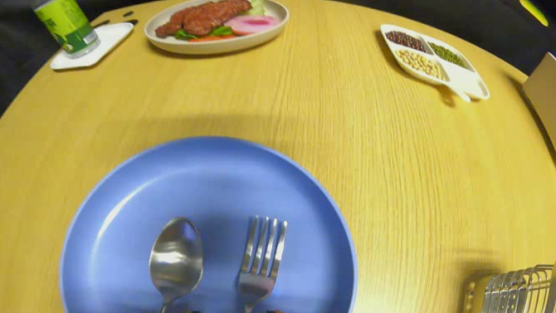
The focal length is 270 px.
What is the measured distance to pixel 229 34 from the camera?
0.337m

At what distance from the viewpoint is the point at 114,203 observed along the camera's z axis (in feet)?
0.600

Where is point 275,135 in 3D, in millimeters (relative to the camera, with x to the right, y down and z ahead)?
(-2, -22, 244)

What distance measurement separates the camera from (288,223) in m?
0.189

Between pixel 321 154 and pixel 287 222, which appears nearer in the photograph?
pixel 287 222

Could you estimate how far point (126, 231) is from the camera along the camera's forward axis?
0.177 metres

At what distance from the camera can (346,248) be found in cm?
16.5

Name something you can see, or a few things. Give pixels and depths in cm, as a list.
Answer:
- blue plate [127,184]: 19.0 cm
- spoon [175,261]: 16.3 cm
- tabletop [361,126]: 25.2 cm

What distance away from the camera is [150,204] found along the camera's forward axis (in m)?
0.191

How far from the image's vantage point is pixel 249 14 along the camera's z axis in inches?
14.73

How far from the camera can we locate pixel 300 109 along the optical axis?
264 mm

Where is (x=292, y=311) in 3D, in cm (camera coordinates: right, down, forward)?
(1.3, 11.5, 15.1)

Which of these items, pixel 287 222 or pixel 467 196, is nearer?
pixel 287 222

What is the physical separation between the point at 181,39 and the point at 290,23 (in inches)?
6.49

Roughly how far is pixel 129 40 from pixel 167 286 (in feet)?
1.422

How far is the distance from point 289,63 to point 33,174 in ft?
1.089

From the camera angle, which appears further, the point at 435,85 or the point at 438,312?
the point at 435,85

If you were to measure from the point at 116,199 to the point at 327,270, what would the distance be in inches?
6.71
